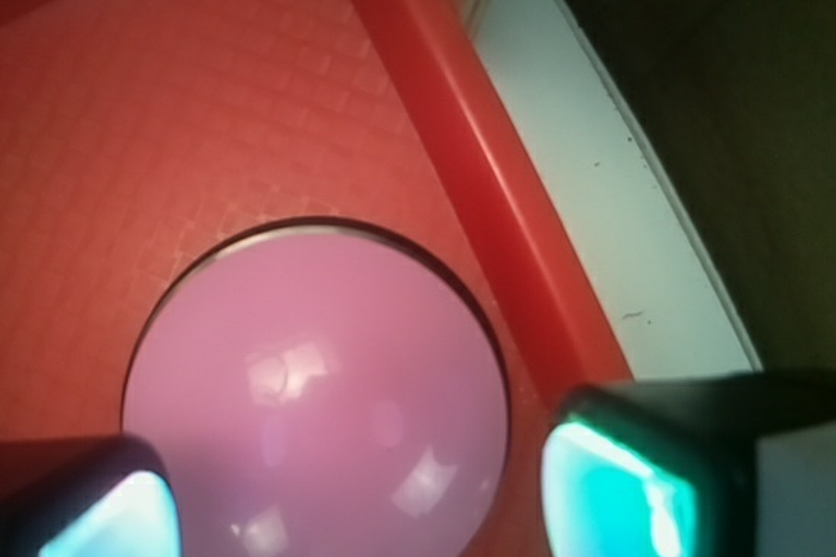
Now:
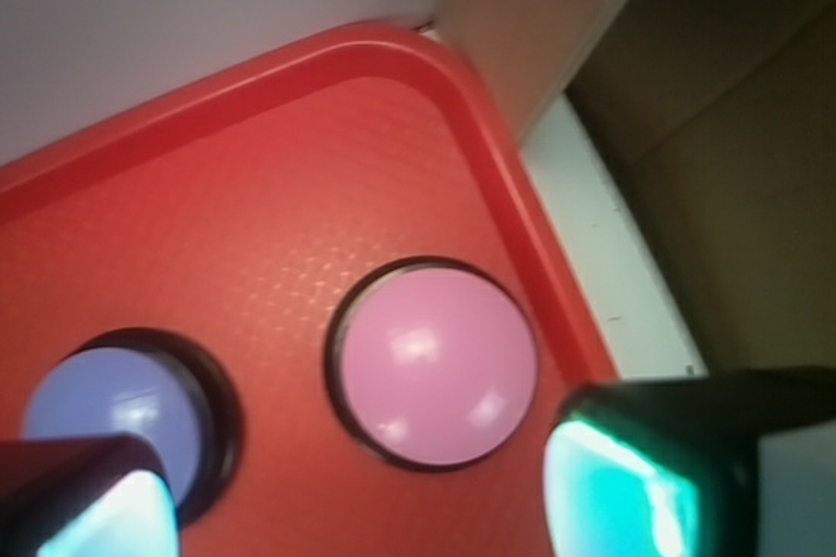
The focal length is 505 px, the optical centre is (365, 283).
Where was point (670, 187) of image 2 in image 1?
[712, 102]
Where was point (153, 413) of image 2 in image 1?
out of view
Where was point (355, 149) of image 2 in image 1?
[201, 43]
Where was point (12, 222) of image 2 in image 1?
out of view
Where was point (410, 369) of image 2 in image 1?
[257, 434]
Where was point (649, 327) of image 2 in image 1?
[687, 327]
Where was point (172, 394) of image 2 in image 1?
out of view
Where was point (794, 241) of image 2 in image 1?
out of view
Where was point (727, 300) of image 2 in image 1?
[805, 280]
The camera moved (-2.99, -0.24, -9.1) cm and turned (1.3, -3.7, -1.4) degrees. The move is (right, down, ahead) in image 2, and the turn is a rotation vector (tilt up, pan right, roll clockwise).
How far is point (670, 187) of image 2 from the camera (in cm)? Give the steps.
Same point in image 1: (712, 102)
Lens distortion: too large to triangulate
Depth by eye ≈ 21.9 cm
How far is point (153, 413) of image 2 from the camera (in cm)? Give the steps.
Same point in image 1: out of view, so can't triangulate
Depth by eye ≈ 17.9 cm
